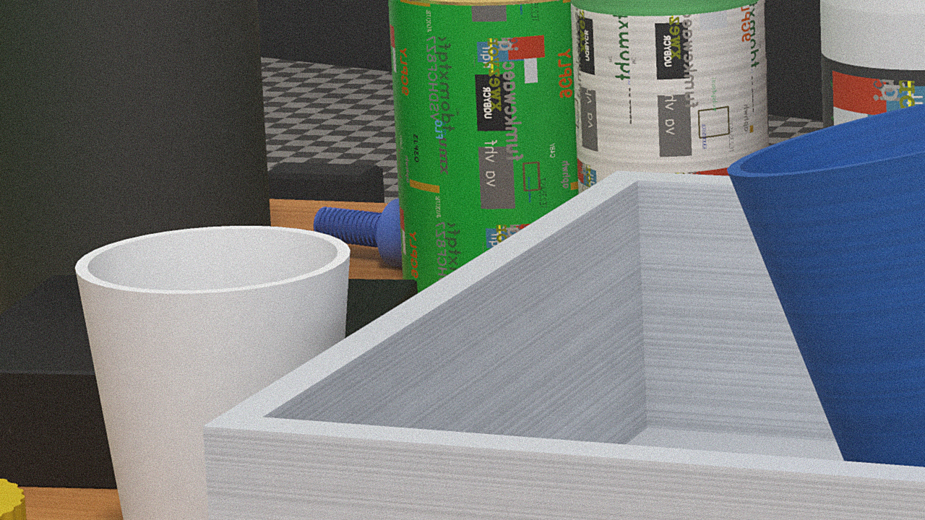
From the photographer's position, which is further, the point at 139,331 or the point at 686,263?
the point at 686,263

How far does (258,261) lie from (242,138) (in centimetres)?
26.3

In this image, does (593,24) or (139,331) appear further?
(593,24)

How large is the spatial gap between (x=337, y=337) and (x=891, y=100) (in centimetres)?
23.2

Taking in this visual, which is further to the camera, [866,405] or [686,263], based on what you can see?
[686,263]

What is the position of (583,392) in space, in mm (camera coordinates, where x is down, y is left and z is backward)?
(36, -33, -1096)

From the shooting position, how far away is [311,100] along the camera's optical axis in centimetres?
485.2

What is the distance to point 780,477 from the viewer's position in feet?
2.80

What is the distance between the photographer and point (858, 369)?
0.88 m

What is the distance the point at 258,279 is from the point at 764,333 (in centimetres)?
16.6

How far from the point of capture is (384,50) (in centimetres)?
500.0

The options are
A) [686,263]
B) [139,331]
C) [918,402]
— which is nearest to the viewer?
[918,402]

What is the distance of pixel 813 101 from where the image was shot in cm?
460.6

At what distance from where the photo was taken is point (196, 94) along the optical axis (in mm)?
1267

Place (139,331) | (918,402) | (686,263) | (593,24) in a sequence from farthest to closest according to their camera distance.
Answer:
(593,24) > (686,263) > (139,331) > (918,402)

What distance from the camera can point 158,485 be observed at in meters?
0.99

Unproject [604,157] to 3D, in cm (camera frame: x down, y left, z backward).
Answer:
(-3.1, -4.3, -120.7)

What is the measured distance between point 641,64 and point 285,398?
29.6 cm

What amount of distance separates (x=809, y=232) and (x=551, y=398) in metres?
0.21

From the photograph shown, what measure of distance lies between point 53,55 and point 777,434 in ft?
0.91

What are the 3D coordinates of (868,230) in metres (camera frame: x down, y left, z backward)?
(-0.006, -0.087, -0.867)

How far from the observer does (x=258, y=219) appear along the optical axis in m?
1.30

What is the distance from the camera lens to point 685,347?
1132 millimetres
